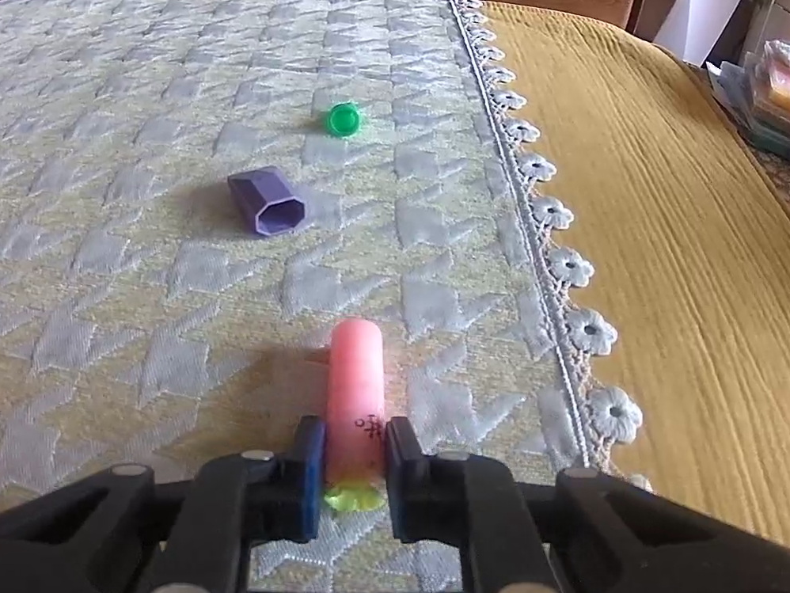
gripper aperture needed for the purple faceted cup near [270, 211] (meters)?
About 0.023 m
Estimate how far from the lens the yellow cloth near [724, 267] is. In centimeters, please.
About 24.1 cm
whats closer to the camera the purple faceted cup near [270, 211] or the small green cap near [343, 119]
The purple faceted cup
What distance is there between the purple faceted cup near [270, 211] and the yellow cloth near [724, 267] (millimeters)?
About 210 mm
